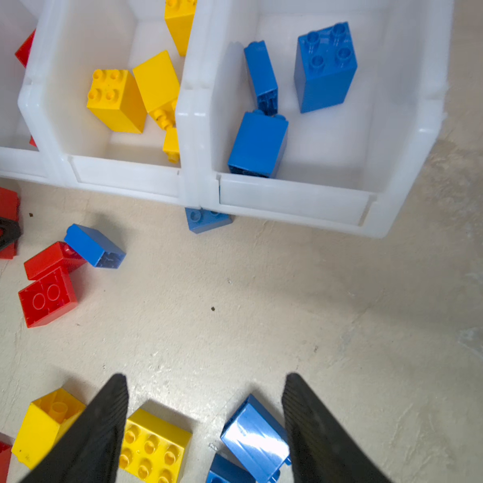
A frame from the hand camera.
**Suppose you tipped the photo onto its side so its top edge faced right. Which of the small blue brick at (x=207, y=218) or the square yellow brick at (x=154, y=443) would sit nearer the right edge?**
the small blue brick

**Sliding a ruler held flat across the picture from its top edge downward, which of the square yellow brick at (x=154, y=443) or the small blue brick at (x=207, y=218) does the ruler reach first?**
the small blue brick

